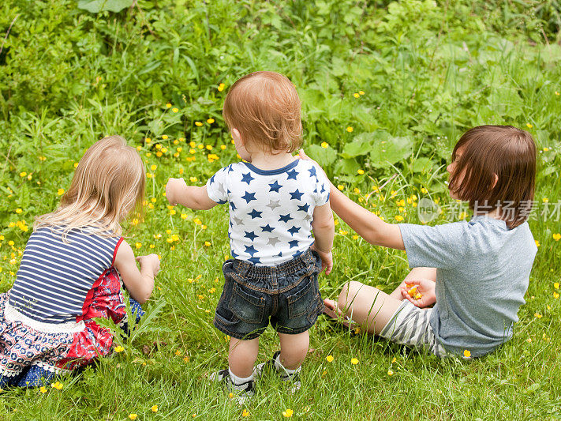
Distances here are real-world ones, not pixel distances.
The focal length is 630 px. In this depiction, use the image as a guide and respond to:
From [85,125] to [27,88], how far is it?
0.44 m

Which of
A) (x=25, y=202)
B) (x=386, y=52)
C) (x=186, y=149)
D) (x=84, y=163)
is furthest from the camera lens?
(x=386, y=52)

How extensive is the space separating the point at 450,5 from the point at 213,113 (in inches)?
110

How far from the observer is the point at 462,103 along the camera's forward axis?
4.04m

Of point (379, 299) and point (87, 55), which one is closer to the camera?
point (379, 299)

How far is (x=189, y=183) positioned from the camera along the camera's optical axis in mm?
3485

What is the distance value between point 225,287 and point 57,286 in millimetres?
628

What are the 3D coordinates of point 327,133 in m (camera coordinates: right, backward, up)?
(0.28, -3.74, 0.46)

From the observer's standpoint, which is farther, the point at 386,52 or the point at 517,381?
the point at 386,52

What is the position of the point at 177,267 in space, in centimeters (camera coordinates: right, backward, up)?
(-48, -292, -27)

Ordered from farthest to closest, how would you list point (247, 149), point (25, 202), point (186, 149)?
point (186, 149)
point (25, 202)
point (247, 149)

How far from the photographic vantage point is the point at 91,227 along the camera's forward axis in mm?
2344

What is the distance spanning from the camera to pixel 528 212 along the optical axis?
2.31m

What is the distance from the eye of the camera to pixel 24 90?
149 inches

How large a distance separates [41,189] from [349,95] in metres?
1.94

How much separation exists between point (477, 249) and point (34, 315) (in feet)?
5.32

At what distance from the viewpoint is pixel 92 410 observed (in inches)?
85.7

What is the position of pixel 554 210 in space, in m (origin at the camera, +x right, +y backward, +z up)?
(1.43, -3.28, 0.00)

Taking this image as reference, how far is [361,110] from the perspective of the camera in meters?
3.87

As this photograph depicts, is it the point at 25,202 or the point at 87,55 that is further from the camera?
the point at 87,55

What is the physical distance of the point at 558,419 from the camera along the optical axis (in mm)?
2230

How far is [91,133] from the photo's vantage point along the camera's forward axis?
361 cm

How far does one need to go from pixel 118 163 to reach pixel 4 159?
1.55 metres
